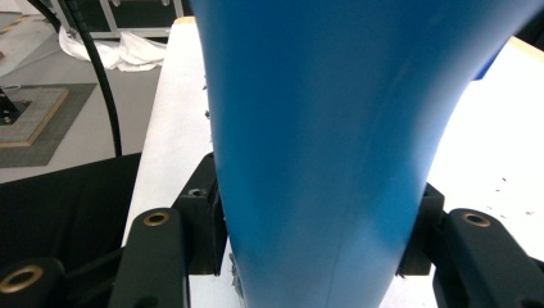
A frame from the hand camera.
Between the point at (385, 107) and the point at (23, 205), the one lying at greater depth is the point at (23, 205).
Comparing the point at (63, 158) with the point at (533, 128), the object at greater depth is the point at (63, 158).
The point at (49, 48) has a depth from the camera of 190.6 cm.
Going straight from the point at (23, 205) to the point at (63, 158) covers 104.0 cm.
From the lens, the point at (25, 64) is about 173.2 cm away.
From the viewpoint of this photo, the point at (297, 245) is 6.3 cm away.
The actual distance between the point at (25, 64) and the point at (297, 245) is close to 234.6 cm.
